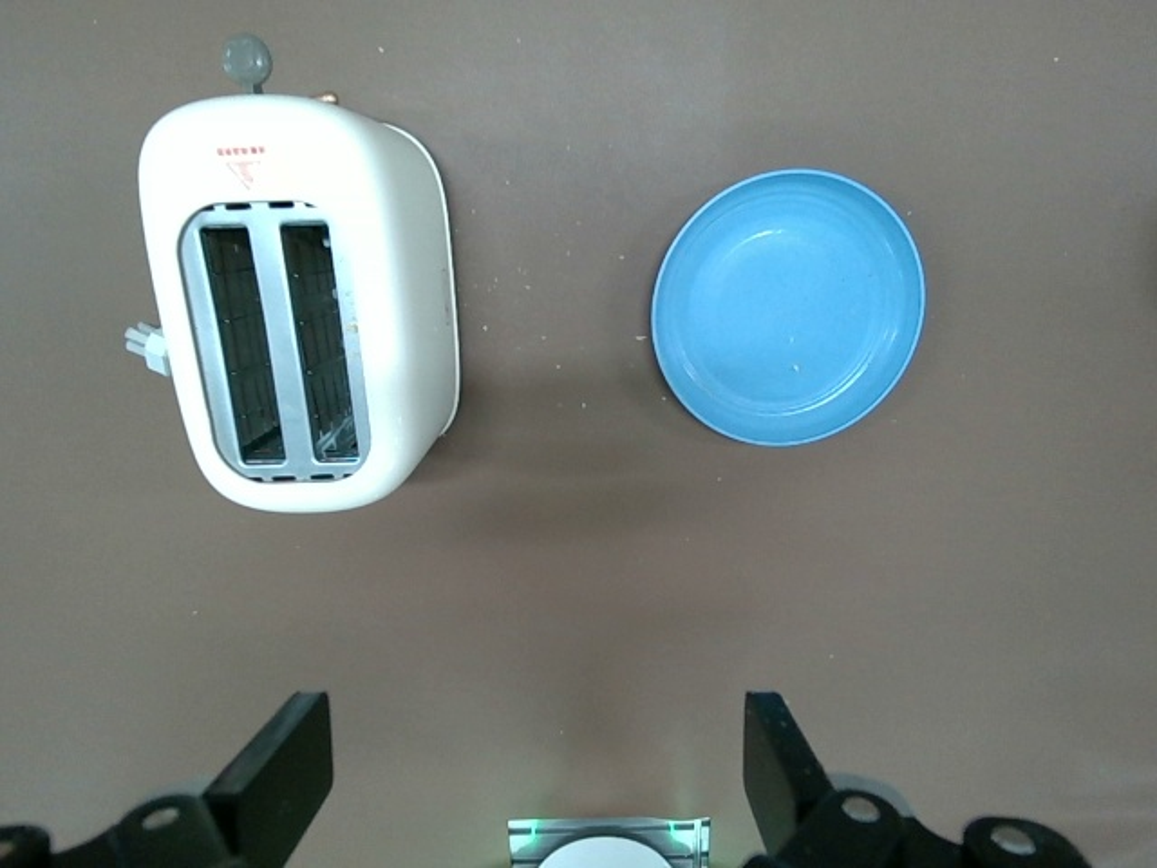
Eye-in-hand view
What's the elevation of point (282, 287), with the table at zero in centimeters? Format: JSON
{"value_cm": 15.8}

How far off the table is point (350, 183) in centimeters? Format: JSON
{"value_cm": 16.1}

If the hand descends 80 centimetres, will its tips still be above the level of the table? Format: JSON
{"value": false}

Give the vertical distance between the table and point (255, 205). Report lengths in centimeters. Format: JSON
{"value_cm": 15.9}

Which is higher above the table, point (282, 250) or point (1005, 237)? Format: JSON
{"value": "point (282, 250)"}

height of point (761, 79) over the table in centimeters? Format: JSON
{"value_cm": 0.0}

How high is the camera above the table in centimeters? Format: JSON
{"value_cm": 53.2}

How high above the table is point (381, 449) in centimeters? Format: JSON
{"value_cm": 16.4}

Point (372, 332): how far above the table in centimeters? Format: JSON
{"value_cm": 16.4}

